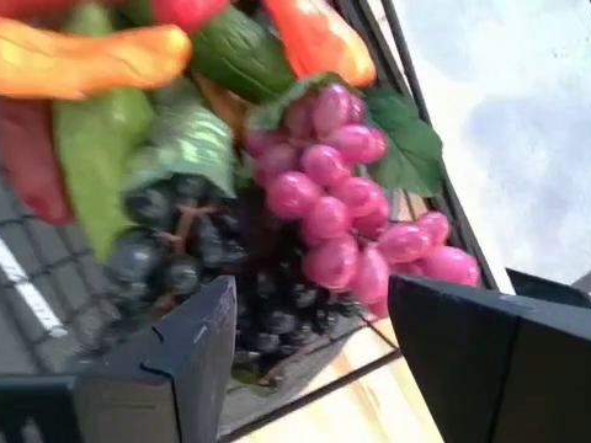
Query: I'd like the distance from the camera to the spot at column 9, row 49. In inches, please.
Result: About 6.2 in
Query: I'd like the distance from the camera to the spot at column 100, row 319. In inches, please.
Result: About 11.6 in
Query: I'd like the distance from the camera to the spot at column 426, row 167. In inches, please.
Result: About 8.2 in
